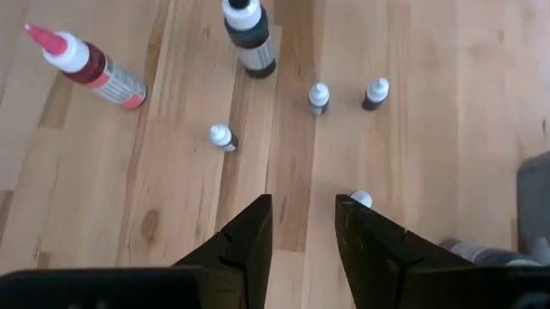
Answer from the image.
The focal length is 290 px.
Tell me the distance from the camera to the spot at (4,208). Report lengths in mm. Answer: Roughly 300 mm.
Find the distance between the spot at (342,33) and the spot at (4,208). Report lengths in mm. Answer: Roughly 396 mm.
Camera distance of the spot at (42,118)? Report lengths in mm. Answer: Roughly 319 mm.
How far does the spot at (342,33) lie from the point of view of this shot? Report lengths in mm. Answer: Roughly 301 mm.
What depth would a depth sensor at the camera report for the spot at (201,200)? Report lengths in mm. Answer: Roughly 282 mm.
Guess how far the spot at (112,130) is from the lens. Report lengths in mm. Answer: Roughly 307 mm.
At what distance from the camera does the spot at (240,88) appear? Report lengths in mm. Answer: Roughly 301 mm.
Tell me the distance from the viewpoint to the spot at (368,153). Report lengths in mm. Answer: Roughly 274 mm.
